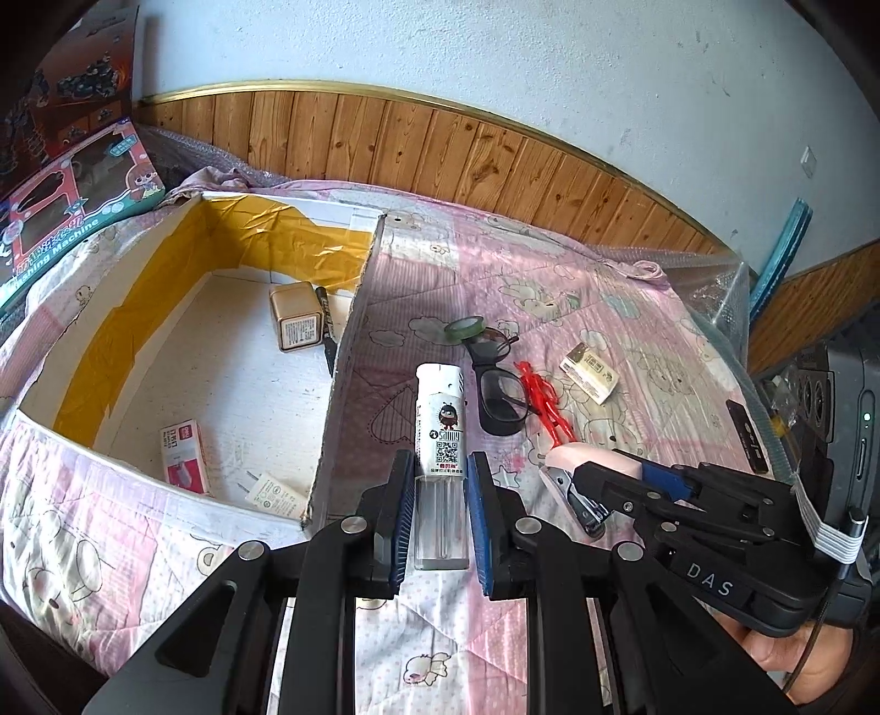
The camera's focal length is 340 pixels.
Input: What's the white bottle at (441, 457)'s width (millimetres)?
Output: Approximately 18 millimetres
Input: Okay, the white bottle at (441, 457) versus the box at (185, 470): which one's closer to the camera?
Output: The white bottle
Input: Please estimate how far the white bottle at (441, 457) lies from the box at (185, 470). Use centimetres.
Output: Approximately 21.9 centimetres
